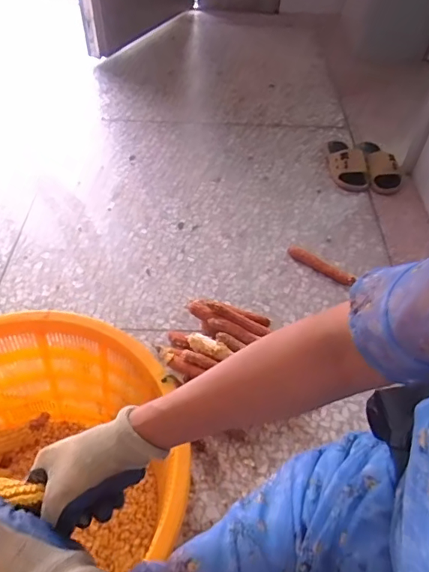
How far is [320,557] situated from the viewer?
15.47 inches

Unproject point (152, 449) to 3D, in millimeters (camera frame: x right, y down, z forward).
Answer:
(-54, 143, 400)

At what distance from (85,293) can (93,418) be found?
39.0cm

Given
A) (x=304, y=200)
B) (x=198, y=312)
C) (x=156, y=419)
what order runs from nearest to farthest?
(x=156, y=419), (x=198, y=312), (x=304, y=200)

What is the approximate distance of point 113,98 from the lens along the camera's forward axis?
195.0 cm

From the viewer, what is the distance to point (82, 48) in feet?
7.04

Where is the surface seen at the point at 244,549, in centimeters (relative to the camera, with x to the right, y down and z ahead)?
(2.6, 23.2, 40.2)

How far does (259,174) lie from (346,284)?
1.756 feet

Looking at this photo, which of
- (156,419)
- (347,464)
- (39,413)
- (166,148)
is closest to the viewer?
(156,419)

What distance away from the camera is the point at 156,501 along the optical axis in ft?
2.50

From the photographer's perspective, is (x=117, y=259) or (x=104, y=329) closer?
(x=104, y=329)

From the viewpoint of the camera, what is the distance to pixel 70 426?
901 mm

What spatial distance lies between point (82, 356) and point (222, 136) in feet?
3.93

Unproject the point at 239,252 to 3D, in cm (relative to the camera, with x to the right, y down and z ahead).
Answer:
(7.2, -9.6, 131.2)

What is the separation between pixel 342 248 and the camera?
4.418ft

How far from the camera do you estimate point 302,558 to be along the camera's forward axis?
389 millimetres

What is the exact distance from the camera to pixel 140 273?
1.24m

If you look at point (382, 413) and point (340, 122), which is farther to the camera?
point (340, 122)

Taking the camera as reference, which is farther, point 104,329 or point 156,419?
point 104,329

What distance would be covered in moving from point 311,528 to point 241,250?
3.154ft

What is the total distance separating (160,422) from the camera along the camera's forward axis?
394 millimetres

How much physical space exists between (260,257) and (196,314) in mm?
311

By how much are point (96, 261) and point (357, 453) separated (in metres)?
0.96
